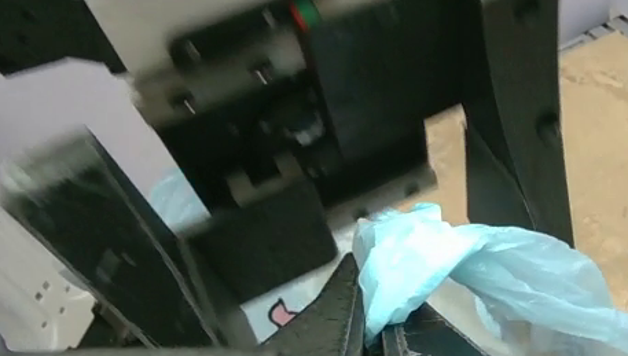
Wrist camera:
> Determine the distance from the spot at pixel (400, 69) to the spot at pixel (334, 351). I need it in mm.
roughly 89 mm
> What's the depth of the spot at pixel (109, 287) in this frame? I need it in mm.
roughly 142 mm
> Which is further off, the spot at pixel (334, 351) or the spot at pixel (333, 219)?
the spot at pixel (333, 219)
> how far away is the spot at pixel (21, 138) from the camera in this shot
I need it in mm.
roughly 781 mm
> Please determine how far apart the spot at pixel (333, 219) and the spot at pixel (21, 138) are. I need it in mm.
roughly 692 mm
